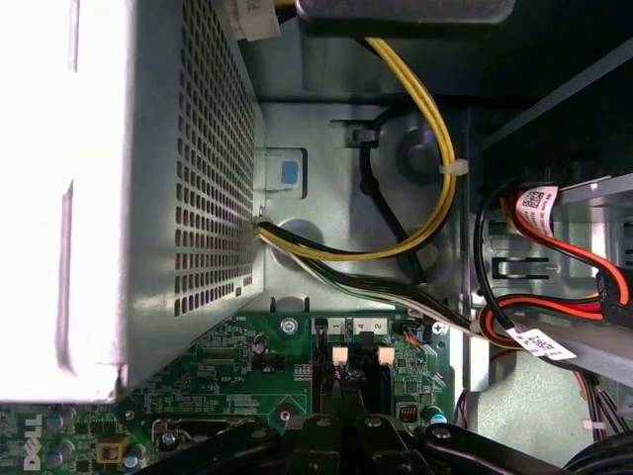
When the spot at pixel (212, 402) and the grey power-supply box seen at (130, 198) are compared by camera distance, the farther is the spot at pixel (212, 402).
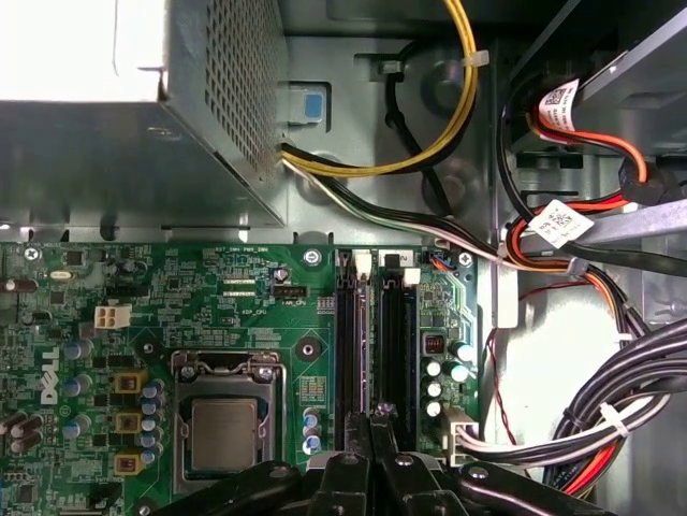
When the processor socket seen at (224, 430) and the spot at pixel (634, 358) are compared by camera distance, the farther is the processor socket seen at (224, 430).
